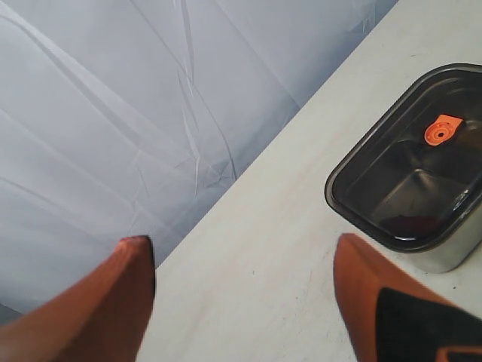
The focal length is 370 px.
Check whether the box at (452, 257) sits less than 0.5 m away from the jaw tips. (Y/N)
Y
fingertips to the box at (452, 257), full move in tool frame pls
right 0.185 m / down 0.121 m / forward 0.179 m
